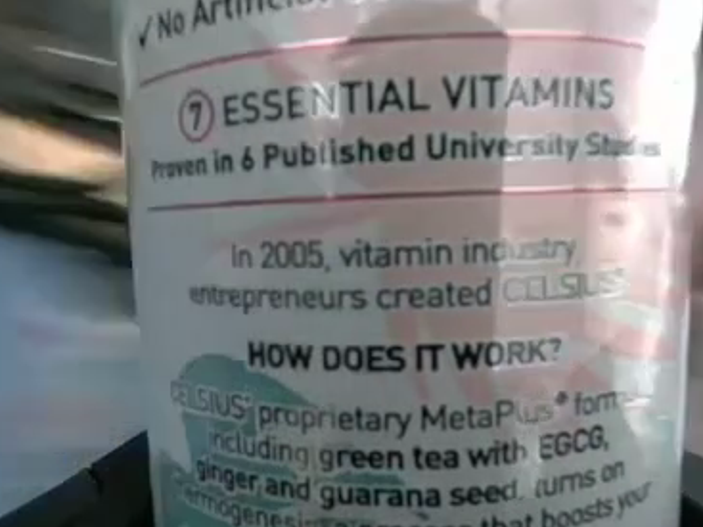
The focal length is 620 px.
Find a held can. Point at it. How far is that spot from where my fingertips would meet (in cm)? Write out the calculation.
Where the fingertips would meet: pixel (387, 420), depth ≈ 11.0 cm
Held can: pixel (410, 307), depth ≈ 5.2 cm
Ahead = object depth − fingertip depth = 5.2 − 11.0 = -5.8 cm
Right of the fingertips ≈ -0.3 cm
Down from the fingertips ≈ -1.9 cm
Straight-line distance = √(ahead² + right² + down²) = √((-5.8)² + (-0.3)² + (-1.9)²) = 6.1 cm
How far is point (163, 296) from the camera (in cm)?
6.1
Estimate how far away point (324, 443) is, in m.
0.054
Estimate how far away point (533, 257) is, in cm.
5.2
